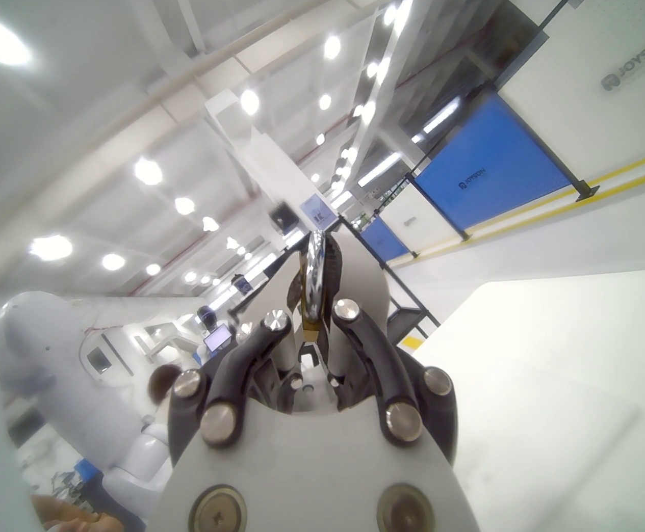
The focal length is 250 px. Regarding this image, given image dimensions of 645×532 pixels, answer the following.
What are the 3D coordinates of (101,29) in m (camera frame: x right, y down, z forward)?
(-1.818, -1.927, 1.686)

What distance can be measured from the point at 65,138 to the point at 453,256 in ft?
14.42

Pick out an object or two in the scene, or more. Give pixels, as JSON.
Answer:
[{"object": "lock", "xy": [315, 284]}]

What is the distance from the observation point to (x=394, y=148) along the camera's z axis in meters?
5.05

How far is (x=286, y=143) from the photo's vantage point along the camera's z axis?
405.9 cm

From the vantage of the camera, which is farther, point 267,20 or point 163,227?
point 163,227

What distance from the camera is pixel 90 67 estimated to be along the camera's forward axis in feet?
6.08

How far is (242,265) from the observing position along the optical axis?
241.42 inches

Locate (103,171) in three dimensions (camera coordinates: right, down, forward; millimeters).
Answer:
(-2202, -942, 2315)

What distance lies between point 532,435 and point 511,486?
64 mm

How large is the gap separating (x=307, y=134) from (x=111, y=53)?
2844mm

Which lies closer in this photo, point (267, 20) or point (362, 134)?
point (267, 20)

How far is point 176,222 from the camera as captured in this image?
157.42 inches

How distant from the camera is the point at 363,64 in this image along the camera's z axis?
360.8 cm

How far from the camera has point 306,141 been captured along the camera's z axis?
14.227ft

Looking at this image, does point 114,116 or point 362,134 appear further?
point 362,134

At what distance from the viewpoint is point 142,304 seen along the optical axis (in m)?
4.88

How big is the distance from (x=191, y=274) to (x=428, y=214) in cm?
504.1
